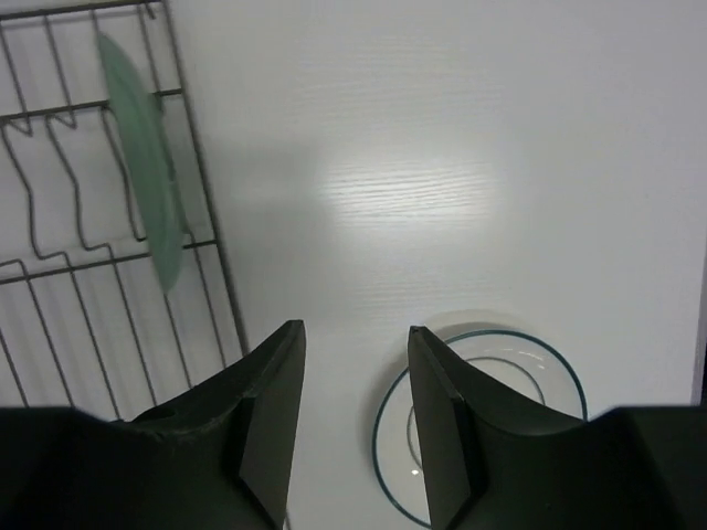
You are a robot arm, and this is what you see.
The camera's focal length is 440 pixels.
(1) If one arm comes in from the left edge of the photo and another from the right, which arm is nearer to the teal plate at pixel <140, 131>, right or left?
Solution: Left
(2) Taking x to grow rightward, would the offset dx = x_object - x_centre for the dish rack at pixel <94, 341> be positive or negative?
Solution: Negative
